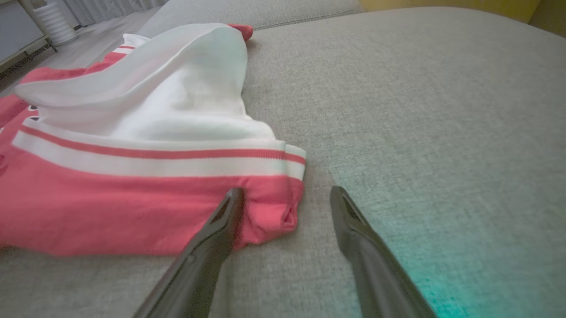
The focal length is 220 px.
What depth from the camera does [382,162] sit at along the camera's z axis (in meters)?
0.105

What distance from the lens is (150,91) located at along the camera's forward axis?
4.74 inches

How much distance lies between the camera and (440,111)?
0.122 meters

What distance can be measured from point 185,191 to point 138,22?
10.345 feet

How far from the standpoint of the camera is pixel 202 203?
96 millimetres

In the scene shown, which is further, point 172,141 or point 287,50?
point 287,50

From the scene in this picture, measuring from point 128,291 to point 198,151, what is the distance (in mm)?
63

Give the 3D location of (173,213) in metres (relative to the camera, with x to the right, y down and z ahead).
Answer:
(-0.047, 0.015, 0.092)

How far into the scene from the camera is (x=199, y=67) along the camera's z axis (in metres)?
0.128

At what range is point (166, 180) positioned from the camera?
98 mm

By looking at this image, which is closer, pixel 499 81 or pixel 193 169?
pixel 193 169

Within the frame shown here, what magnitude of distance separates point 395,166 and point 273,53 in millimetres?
155

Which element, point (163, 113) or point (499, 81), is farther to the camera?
point (499, 81)

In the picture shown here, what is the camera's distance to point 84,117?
0.118 m

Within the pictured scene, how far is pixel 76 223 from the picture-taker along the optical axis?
0.090m

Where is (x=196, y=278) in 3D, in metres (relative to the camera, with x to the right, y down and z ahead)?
(-0.026, 0.031, 0.066)

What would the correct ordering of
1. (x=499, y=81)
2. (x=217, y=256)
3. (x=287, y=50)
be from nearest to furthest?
(x=217, y=256) < (x=499, y=81) < (x=287, y=50)

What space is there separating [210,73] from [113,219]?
0.096 meters

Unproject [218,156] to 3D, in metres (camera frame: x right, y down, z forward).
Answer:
(-0.030, -0.009, 0.100)

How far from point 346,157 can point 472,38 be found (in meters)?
0.185

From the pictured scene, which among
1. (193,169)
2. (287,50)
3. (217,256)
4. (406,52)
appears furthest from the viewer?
(287,50)

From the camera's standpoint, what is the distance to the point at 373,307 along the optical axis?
6.4 centimetres

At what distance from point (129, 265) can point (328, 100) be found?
0.136 metres
